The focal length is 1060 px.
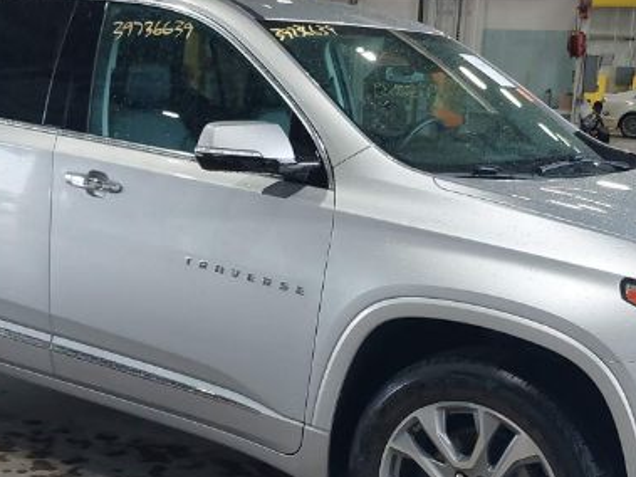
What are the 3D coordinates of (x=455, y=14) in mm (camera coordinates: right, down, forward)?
(2183, -3544, 17073)

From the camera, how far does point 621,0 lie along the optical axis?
28.3m

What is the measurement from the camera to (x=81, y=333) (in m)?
3.52

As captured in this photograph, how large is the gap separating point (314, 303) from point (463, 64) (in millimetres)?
1387

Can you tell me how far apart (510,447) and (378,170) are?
0.85m

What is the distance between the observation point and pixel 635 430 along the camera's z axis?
8.30 feet

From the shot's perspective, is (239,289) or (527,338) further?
(239,289)

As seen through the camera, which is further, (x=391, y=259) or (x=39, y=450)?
(x=39, y=450)

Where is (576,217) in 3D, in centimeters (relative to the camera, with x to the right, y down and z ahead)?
(67, -5, 275)

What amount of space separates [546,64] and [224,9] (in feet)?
45.6

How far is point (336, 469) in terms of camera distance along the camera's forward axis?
314 cm

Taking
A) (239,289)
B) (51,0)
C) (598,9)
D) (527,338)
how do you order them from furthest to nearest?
(598,9), (51,0), (239,289), (527,338)

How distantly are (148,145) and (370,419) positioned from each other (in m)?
1.15

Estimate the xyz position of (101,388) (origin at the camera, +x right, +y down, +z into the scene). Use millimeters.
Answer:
(-728, 506, 3546)

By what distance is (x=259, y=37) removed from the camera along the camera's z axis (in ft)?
10.9

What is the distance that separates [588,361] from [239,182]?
1171 millimetres

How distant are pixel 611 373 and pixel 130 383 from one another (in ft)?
5.25

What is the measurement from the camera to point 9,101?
3.76m

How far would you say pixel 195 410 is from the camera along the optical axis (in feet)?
10.9

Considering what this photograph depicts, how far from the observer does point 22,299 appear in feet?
12.0

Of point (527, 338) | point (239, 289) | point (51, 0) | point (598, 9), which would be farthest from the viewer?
point (598, 9)

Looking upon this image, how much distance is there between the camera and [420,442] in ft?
9.60
